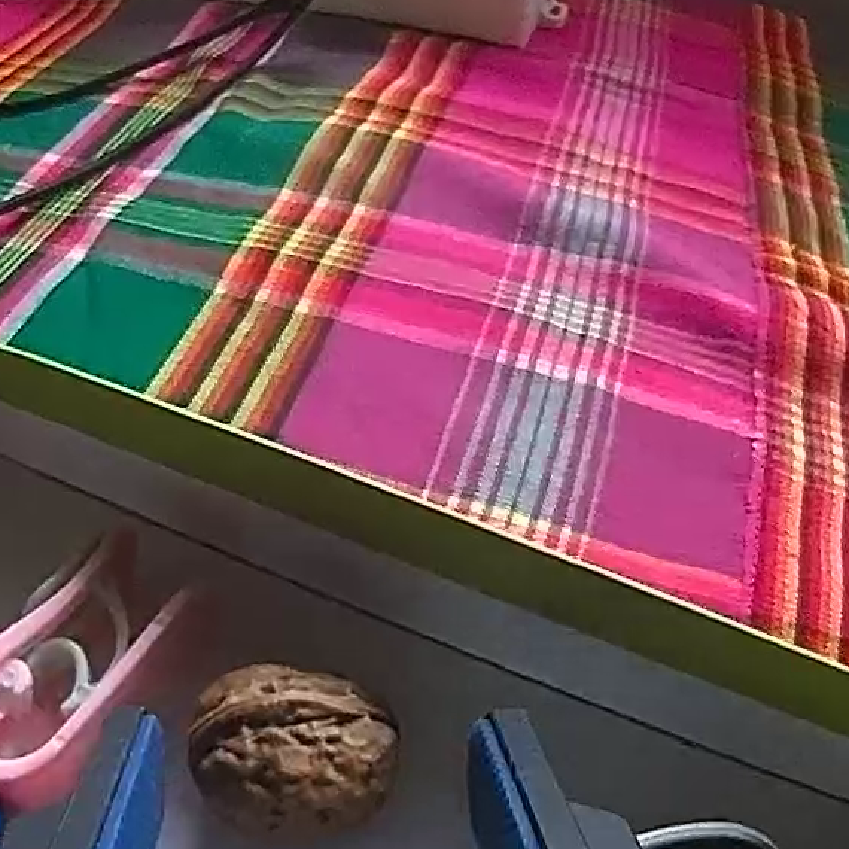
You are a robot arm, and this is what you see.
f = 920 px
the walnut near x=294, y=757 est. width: 1.1 inches.
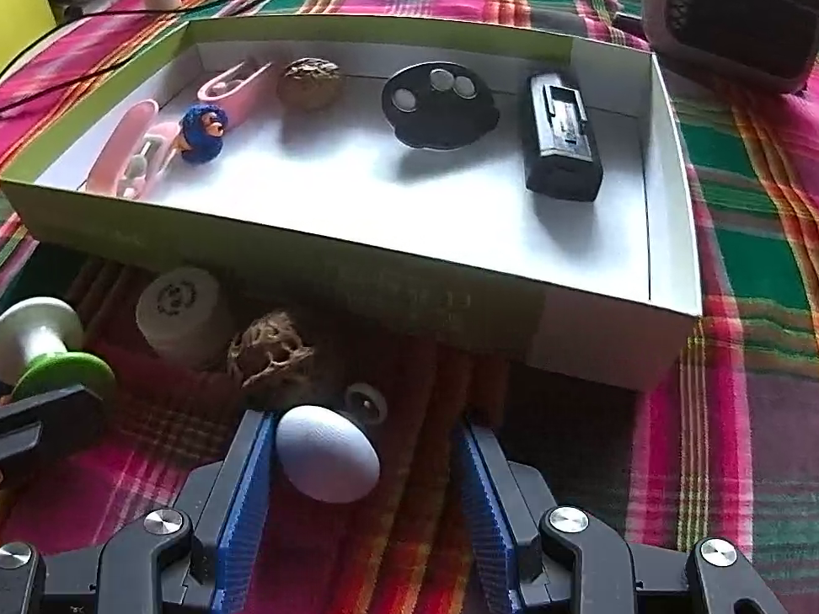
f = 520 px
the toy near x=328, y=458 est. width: 1.0 inches.
